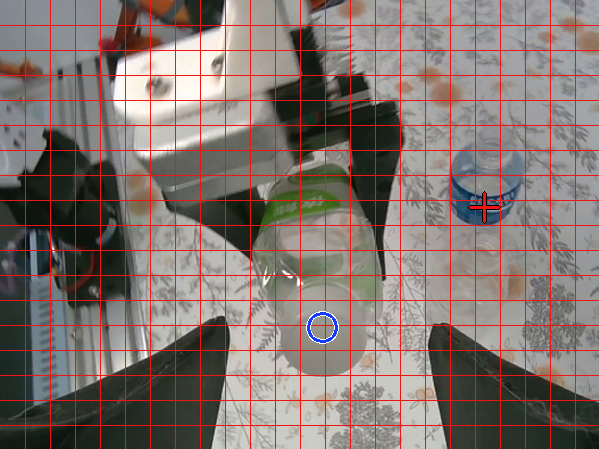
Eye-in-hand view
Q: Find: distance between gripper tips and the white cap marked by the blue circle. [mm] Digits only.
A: 14
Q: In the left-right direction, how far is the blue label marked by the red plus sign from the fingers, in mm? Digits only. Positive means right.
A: 130
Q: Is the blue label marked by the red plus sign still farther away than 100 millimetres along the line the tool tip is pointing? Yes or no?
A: Yes
